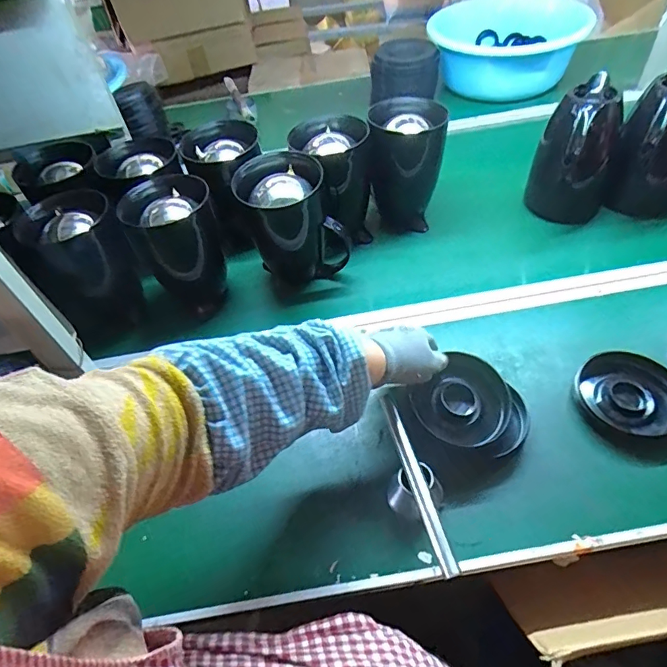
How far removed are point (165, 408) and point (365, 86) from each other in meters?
1.120

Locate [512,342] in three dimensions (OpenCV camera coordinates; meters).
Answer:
(0.255, 0.013, 0.664)

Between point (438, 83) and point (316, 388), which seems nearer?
point (316, 388)

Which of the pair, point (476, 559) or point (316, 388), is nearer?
point (316, 388)

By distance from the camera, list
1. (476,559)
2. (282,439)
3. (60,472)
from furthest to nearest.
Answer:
(476,559) → (282,439) → (60,472)

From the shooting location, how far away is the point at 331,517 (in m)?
0.545

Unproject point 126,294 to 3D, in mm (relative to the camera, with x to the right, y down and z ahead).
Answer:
(-361, -68, 810)

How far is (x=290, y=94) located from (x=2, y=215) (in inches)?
30.93

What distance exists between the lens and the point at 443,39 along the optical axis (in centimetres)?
118.8

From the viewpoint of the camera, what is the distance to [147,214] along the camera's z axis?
25.84 inches

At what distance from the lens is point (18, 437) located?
0.751 ft

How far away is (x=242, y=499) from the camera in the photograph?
55.5 centimetres

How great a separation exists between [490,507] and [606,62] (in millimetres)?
1126

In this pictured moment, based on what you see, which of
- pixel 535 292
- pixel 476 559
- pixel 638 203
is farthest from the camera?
pixel 638 203

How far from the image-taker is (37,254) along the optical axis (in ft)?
2.153

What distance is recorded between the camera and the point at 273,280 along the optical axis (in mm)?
798

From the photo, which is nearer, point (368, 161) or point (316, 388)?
point (316, 388)

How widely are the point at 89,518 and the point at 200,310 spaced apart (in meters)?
0.526

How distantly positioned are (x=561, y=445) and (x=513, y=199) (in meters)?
0.508

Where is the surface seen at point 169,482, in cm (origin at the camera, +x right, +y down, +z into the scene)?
(-11.8, 10.8, 33.6)

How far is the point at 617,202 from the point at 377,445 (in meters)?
0.613

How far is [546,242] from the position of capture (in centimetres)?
82.5

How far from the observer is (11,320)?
561 millimetres
